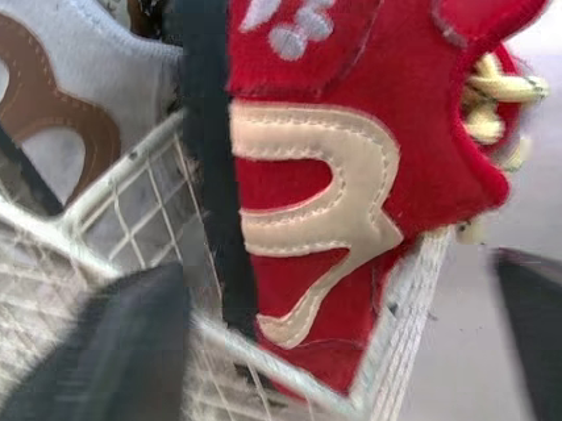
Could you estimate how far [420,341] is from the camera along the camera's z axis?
23.7 cm

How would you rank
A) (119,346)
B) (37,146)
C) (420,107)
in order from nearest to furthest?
(119,346), (420,107), (37,146)

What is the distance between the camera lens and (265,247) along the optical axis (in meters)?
0.116

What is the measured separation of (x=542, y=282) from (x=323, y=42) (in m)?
0.055

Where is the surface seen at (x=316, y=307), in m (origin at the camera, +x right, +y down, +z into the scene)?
(0.009, 0.024, 0.128)

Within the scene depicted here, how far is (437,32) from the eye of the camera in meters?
0.089

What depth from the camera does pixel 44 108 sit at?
0.144 metres

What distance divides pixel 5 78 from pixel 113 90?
27 millimetres

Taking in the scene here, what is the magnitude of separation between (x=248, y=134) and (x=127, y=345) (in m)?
0.050

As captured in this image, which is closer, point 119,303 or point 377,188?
point 119,303

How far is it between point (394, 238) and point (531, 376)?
0.131 ft

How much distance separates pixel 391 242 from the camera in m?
0.114

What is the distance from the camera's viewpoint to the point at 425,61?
0.092m

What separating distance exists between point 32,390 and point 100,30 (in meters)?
0.101

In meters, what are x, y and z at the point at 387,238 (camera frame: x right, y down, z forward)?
(0.023, 0.006, 0.114)

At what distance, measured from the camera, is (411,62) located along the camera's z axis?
0.304 ft

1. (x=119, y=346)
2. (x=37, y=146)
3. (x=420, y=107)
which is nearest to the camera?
(x=119, y=346)

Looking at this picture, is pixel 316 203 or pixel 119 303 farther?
pixel 316 203

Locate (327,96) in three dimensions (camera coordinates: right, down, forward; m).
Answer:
(0.009, -0.021, 0.098)

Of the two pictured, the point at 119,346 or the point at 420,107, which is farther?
the point at 420,107

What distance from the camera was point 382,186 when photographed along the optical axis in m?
0.106

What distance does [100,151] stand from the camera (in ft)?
0.503

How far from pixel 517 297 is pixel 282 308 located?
56mm
